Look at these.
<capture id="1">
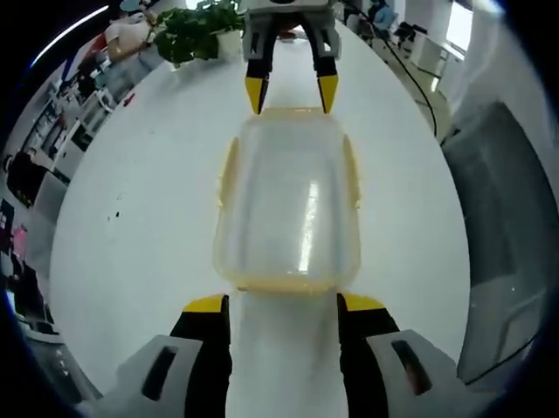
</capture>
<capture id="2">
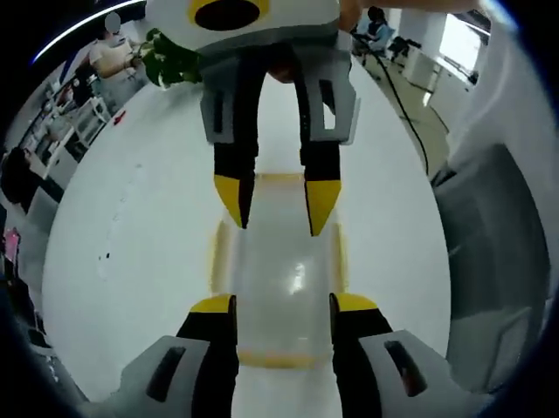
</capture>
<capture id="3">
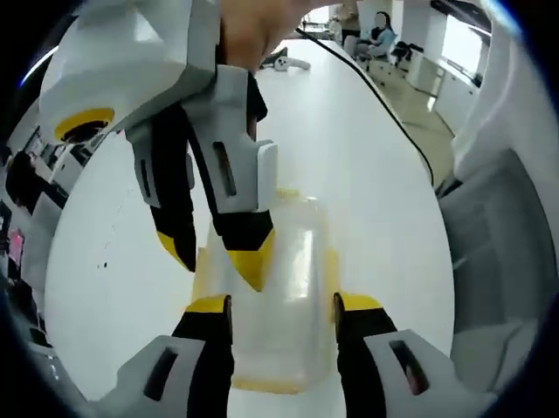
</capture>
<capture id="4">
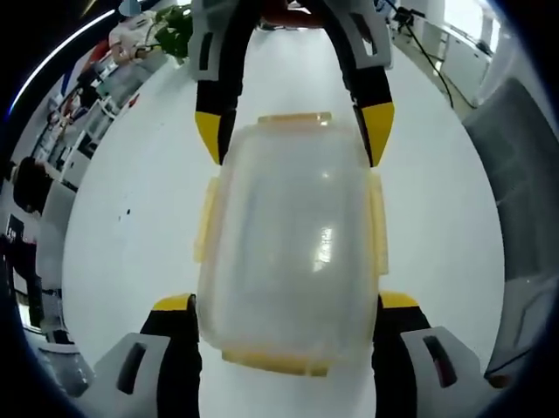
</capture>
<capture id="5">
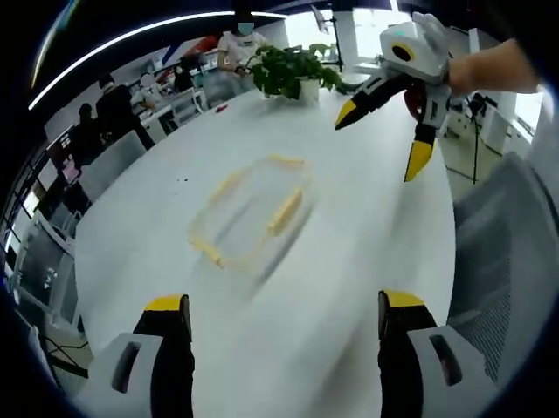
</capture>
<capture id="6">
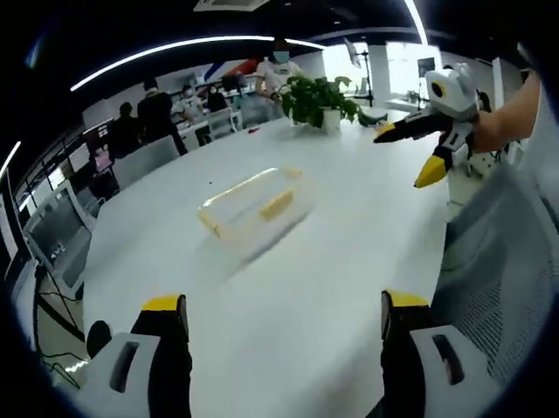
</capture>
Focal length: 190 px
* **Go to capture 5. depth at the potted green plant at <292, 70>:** 535 mm
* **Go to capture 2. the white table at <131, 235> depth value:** 241 mm
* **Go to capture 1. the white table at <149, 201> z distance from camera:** 245 mm
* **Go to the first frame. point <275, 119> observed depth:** 283 mm
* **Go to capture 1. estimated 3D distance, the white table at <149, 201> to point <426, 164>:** 454 mm
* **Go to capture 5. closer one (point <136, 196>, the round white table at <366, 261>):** the round white table at <366, 261>
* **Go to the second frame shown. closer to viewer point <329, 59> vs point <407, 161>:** point <329, 59>
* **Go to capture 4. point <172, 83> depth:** 428 mm
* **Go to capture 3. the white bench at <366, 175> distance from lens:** 270 mm
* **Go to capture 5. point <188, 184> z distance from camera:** 417 mm
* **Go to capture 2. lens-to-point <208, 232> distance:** 242 mm
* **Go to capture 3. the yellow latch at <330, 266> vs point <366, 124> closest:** the yellow latch at <330, 266>
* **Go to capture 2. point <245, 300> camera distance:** 199 mm
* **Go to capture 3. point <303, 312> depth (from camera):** 182 mm
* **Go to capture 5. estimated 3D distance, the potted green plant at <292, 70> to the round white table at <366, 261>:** 665 mm
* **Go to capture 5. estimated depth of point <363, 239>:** 245 mm
